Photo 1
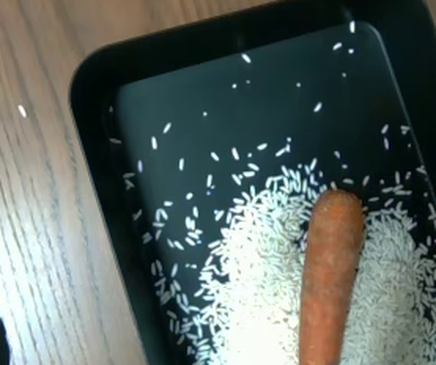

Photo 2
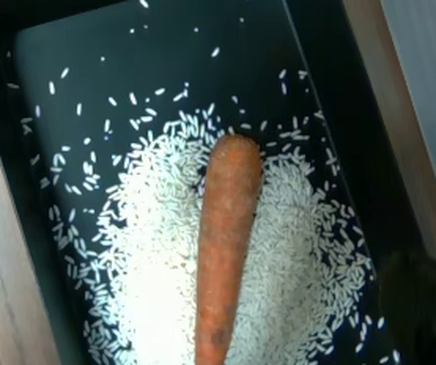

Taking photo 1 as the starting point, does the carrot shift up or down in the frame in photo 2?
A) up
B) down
A
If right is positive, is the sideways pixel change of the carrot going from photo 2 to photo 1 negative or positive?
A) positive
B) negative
A
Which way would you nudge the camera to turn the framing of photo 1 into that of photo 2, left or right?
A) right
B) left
A
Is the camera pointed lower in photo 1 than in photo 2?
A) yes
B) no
B
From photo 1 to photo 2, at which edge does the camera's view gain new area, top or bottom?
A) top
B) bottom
B
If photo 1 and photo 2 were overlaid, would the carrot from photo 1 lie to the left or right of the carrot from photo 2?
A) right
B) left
A
